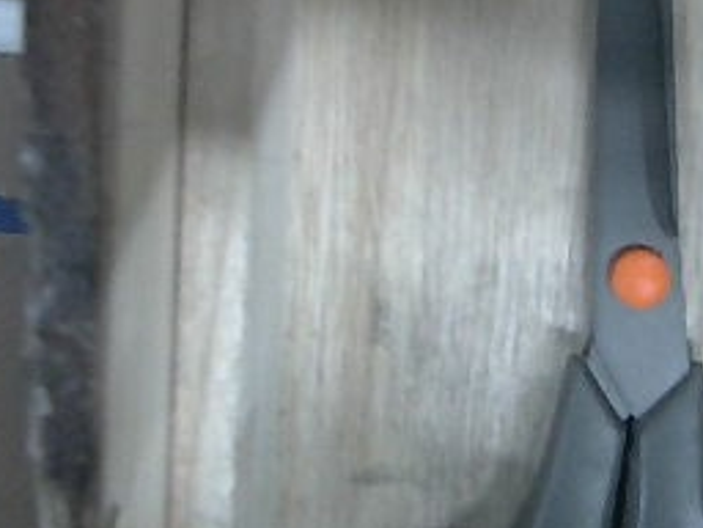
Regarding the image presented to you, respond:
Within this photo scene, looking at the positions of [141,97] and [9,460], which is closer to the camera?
[141,97]

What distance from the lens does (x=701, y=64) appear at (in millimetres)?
202

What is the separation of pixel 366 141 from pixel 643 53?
4.8 cm

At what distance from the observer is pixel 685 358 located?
0.689 ft

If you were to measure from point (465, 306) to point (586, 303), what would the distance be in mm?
20

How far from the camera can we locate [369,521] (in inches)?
9.11

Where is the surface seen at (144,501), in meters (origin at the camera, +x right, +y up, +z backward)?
(-0.029, -0.033, -0.184)

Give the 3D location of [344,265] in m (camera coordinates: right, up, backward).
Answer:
(-0.001, 0.000, -0.219)

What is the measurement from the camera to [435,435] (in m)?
0.225

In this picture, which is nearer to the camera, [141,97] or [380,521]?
[141,97]

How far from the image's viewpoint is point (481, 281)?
0.710 feet

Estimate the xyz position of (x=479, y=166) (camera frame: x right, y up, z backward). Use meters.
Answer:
(0.021, 0.016, -0.211)

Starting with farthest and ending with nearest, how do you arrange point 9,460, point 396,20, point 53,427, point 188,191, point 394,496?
point 9,460
point 394,496
point 396,20
point 188,191
point 53,427

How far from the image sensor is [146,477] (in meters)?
0.184

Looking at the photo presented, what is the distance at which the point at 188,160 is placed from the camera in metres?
0.180

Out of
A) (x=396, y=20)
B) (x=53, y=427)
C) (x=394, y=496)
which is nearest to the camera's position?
(x=53, y=427)

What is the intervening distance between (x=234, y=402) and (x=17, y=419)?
18.6cm

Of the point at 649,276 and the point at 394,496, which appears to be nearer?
the point at 649,276

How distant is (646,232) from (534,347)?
0.029 meters

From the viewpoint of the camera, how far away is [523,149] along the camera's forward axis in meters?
0.209

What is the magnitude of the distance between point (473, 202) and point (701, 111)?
4.0 cm

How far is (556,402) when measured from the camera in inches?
8.71

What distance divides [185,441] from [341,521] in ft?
0.163
